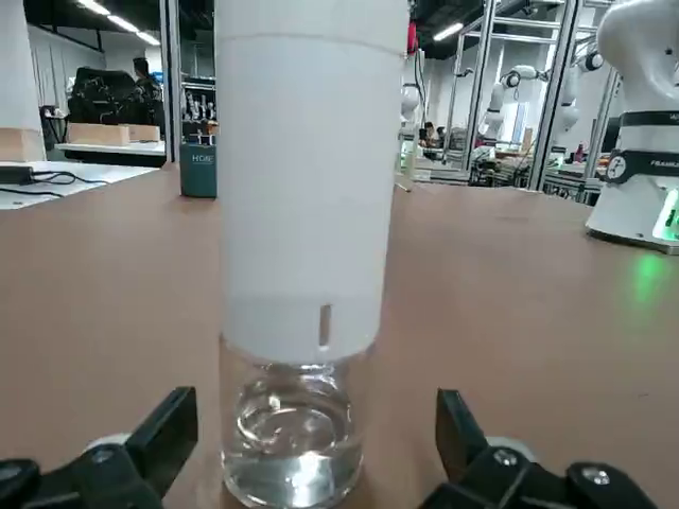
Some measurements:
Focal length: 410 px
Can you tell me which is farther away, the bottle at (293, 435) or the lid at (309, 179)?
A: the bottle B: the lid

A: the bottle

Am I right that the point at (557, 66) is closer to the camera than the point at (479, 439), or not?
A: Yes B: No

B: No

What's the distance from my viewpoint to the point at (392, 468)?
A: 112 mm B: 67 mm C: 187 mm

C: 187 mm

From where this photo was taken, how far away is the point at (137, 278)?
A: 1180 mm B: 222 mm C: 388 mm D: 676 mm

C: 388 mm

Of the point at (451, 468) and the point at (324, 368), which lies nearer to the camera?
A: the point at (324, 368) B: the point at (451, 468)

B: the point at (451, 468)

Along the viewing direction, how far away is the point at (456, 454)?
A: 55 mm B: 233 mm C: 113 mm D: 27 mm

C: 113 mm

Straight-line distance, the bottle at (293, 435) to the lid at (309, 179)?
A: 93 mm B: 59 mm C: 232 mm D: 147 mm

A: 93 mm

